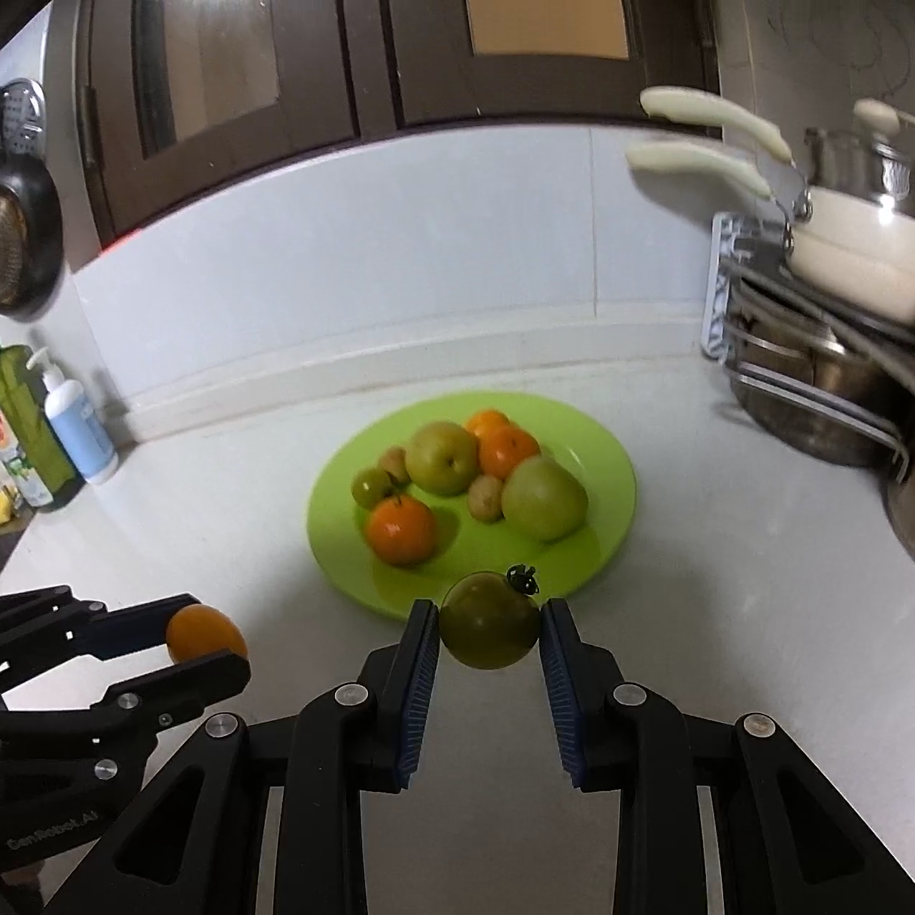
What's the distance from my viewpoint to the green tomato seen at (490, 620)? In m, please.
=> 0.111 m
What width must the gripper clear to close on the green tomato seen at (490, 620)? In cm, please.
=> 2.7 cm
